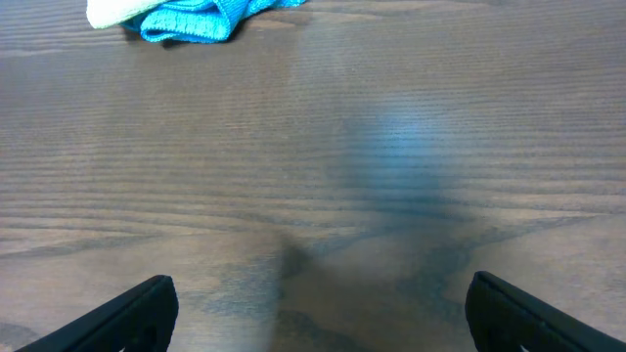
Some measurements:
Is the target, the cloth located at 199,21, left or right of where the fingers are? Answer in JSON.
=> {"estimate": "left"}
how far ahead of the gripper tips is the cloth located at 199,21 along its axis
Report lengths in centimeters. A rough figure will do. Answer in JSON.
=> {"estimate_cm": 21}
